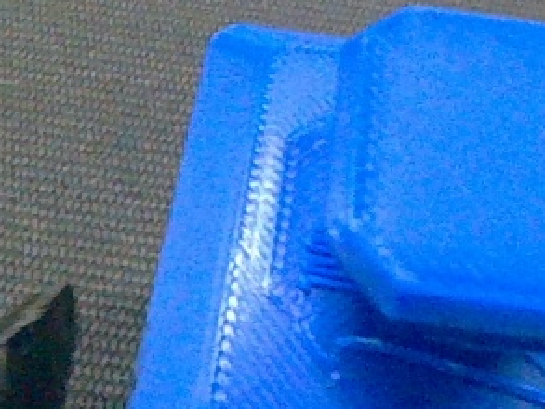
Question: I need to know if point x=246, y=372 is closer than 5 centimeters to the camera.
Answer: no

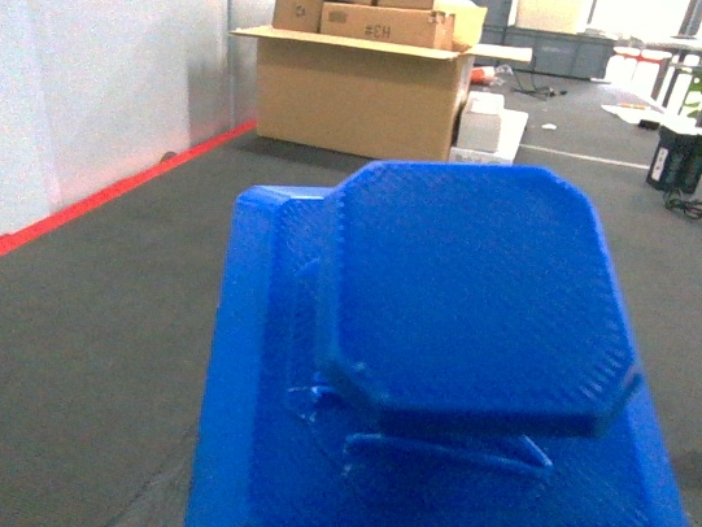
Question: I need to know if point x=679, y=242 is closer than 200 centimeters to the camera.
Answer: yes

